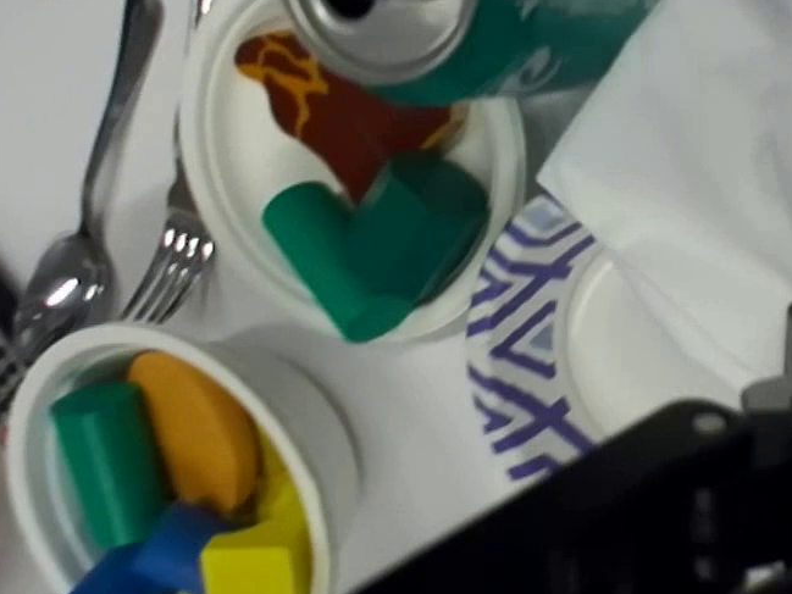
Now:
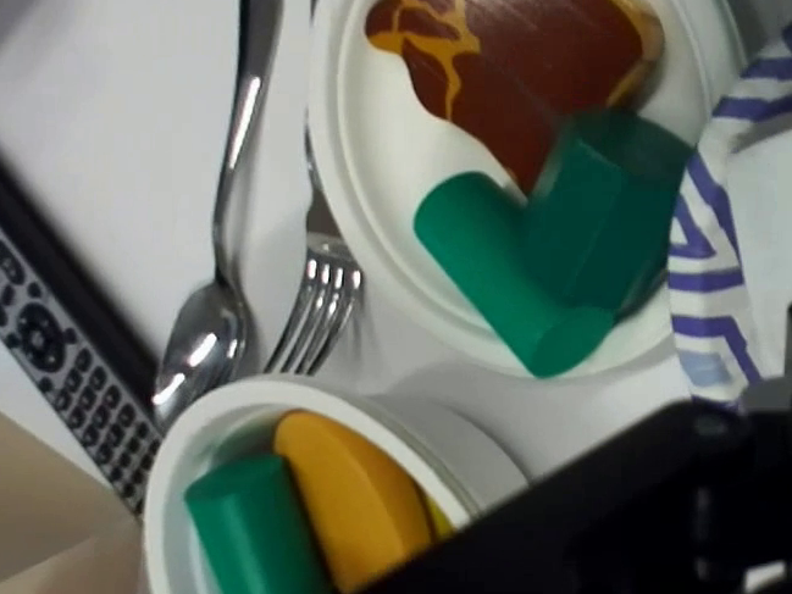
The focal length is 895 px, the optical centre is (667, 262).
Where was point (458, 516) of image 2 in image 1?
[283, 443]
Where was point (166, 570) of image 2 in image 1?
[24, 469]
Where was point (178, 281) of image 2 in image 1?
[42, 226]
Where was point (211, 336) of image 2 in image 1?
[73, 280]
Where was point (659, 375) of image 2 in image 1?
[446, 347]
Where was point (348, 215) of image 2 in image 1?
[206, 198]
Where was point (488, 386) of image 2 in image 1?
[312, 343]
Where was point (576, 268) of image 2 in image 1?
[384, 269]
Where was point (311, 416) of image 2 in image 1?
[164, 356]
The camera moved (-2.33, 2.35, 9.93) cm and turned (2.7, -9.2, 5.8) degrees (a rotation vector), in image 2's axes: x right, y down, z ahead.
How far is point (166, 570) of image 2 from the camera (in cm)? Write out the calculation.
Match in image 1: (24, 469)
Lens distortion: small
Corrected for the turn = (24, 469) rotated by (-2.7, 9.2, -5.8) degrees = (238, 545)
Disparity in x = 238 − 166 = 72 px
Pixels from centre = 238 − 667 = -429 px
Depth = (focal length × move right − pixels from centre × move ahead) ÷ disparity = (895 × (-2.33) − (-429) × 9.93) ÷ 72 = (-2085.35 − (-4259.97)) ÷ 72 = 2174.62 ÷ 72 = 30.2 cm
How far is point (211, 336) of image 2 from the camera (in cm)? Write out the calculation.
Match in image 1: (73, 280)
Lens distortion: small
Corrected for the turn = (73, 280) rotated by (-2.7, 9.2, -5.8) degrees = (266, 367)
Disparity in x = 266 − 211 = 55 px
Pixels from centre = 266 − 667 = -401 px
Depth = (focal length × move right − pixels from centre × move ahead) ÷ disparity = (895 × (-2.33) − (-401) × 9.93) ÷ 55 = (-2085.35 − (-3981.93)) ÷ 55 = 1896.58 ÷ 55 = 34.5 cm
